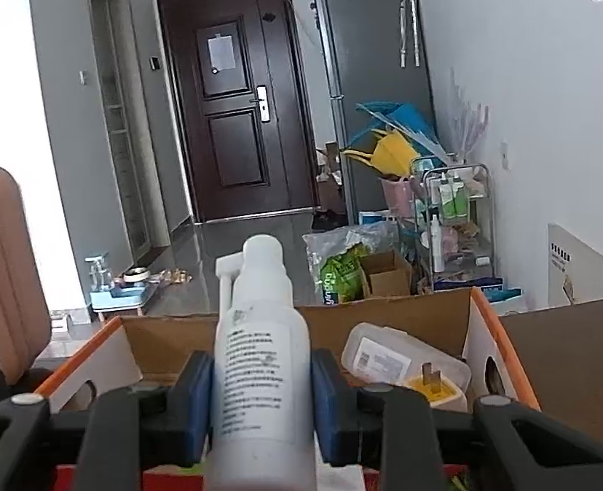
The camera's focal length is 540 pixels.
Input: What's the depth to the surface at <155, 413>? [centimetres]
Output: 9
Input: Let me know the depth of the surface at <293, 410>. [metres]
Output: 0.11
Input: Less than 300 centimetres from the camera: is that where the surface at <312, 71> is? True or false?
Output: false
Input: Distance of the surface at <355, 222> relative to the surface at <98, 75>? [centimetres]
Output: 184
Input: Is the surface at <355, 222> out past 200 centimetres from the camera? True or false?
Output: true
